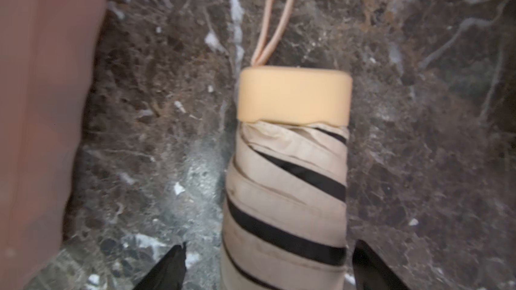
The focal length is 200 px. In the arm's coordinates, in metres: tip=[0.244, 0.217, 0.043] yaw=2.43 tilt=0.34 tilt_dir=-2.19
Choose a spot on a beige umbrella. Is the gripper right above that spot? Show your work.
Beige umbrella: pixel (276, 91)
Where the gripper would land: (268, 220)
Gap right in the image ~ 0.001 m
Gap up in the image ~ 0.071 m
Image right, in the arm's axes = (cos(yaw), sin(yaw)) = (cos(2.43), sin(2.43)) = (-0.757, 0.653)
Image up, in the arm's axes = (-sin(yaw), cos(yaw)) = (-0.653, -0.757)
Move = gap right * image right + gap up * image up = 0.001 * (-0.757, 0.653) + 0.071 * (-0.653, -0.757) = (-0.047, -0.053) m
Target = tip + move = (0.244, 0.217) + (-0.047, -0.053) = (0.197, 0.164) m
Distance to move = sqrt((-0.047)**2 + (-0.053)**2) = 0.071 m
Lined up (within 0.02 m)? 0.071 >= 0.02, so no
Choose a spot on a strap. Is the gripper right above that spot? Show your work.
Strap: pixel (258, 59)
Where the gripper would land: (268, 220)
Gap right in the image ~ -0.008 m
Gap up in the image ~ 0.090 m
Image right, in the arm's axes = (cos(yaw), sin(yaw)) = (cos(2.43), sin(2.43)) = (-0.757, 0.653)
Image up, in the arm's axes = (-sin(yaw), cos(yaw)) = (-0.653, -0.757)
Move = gap right * image right + gap up * image up = -0.008 * (-0.757, 0.653) + 0.090 * (-0.653, -0.757) = (-0.053, -0.073) m
Target = tip + move = (0.244, 0.217) + (-0.053, -0.073) = (0.191, 0.144) m
Distance to move = sqrt((-0.053)**2 + (-0.073)**2) = 0.090 m
Lined up (within 0.02 m)? 0.090 >= 0.02, so no
